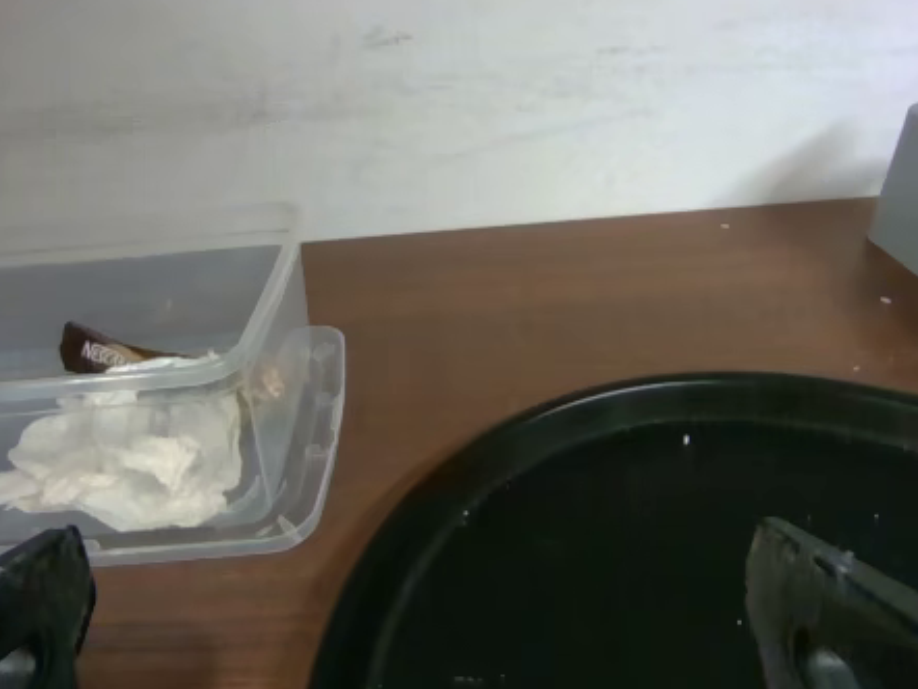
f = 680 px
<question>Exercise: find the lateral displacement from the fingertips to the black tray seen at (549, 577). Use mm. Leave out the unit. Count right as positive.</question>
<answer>+54</answer>
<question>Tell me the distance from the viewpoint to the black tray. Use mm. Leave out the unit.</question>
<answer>287</answer>
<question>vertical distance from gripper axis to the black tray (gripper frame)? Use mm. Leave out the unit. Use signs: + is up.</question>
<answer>-152</answer>
